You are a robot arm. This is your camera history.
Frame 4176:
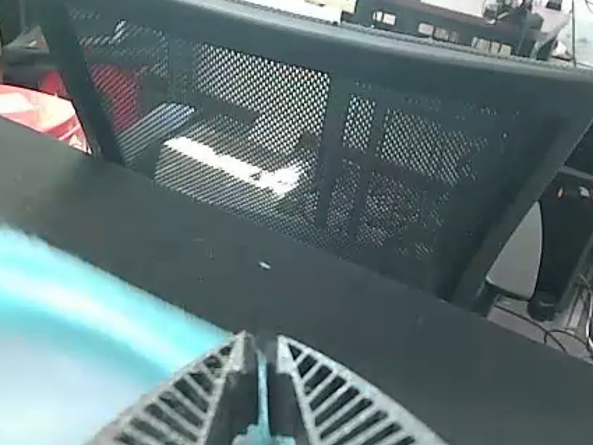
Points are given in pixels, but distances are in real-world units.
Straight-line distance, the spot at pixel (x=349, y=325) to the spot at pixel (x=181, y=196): 21.3cm.
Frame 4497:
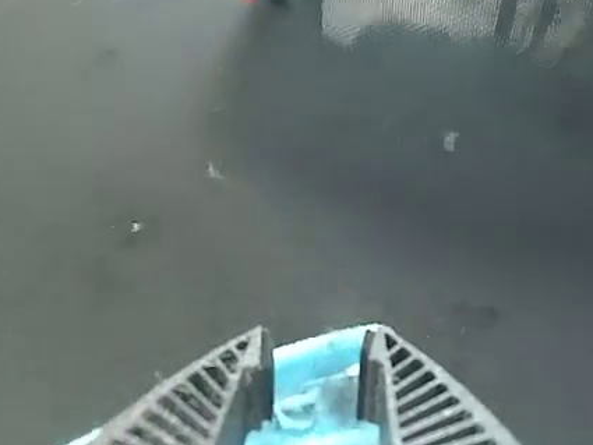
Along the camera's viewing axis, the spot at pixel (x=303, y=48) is 52.6cm out.
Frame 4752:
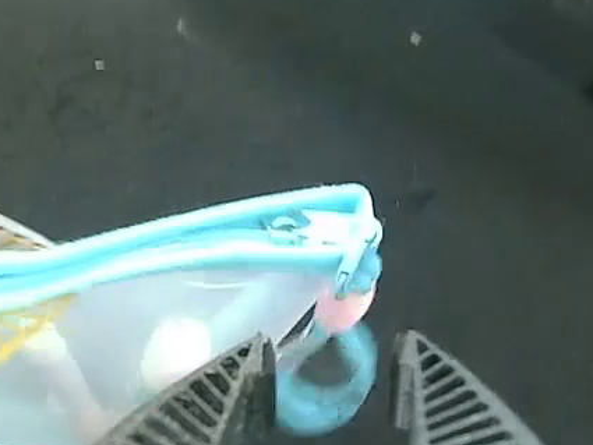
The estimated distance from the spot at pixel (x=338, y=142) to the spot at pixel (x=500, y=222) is 11.8cm.
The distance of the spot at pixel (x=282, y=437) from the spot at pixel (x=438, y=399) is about 23.7cm.
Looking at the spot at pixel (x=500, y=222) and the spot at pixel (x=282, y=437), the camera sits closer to the spot at pixel (x=282, y=437).
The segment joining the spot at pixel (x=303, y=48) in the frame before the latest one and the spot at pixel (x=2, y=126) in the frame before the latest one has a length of 24.6cm.
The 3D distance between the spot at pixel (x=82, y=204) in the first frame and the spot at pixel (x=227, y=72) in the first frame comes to 16.6cm.
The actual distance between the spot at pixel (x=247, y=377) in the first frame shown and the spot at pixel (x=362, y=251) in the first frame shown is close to 48.8cm.
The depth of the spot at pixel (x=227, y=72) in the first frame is 53.5cm.
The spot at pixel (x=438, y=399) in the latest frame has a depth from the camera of 10.9cm.
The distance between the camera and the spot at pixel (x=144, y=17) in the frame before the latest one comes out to 56.8cm.
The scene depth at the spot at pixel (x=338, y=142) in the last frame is 42.3cm.
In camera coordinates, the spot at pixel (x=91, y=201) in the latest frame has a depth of 38.2cm.
